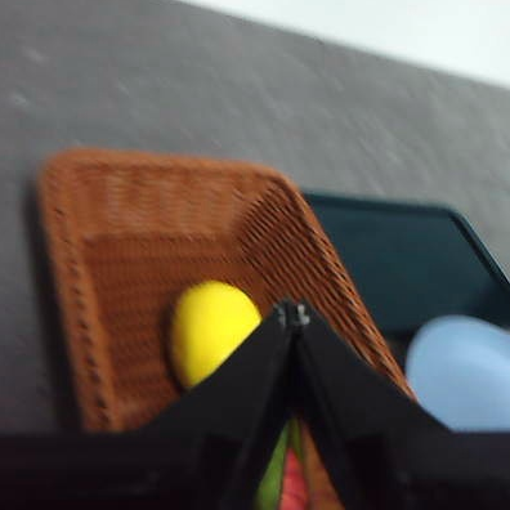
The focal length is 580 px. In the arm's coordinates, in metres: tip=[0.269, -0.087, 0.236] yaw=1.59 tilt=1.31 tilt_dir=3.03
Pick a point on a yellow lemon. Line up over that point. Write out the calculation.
Yellow lemon: at (210, 330)
Going straight down, the gripper lands: below the image
Offset right in the image ~ 0.025 m
Offset up in the image ~ 0.131 m
Image right, in the arm's axes = (cos(yaw), sin(yaw)) = (cos(1.59), sin(1.59)) = (-0.019, 1.000)
Image up, in the arm's axes = (-sin(yaw), cos(yaw)) = (-1.000, -0.019)
Move = offset right * image right + offset up * image up = 0.025 * (-0.019, 1.000) + 0.131 * (-1.000, -0.019) = (-0.131, 0.023) m
New position = tip + move = (0.269, -0.087) + (-0.131, 0.023) = (0.138, -0.064) m
Length of the move = sqrt((-0.131)**2 + 0.023**2) = 0.133 m
Lined up already (within 0.02 m)? 0.133 >= 0.02, so no
